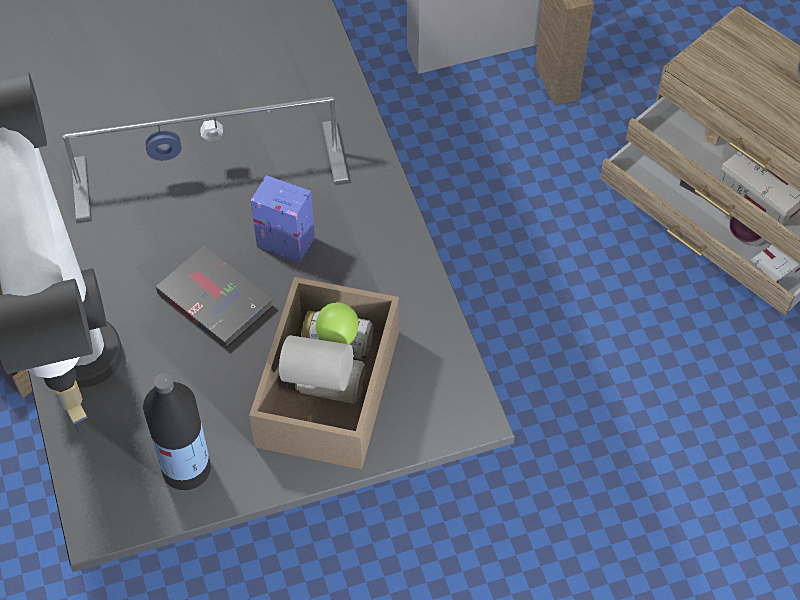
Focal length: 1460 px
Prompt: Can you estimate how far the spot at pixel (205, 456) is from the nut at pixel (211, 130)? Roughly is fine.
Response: 70 centimetres.

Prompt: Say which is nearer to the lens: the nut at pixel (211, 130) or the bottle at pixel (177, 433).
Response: The bottle.

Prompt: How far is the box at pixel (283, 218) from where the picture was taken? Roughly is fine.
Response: 277 centimetres.

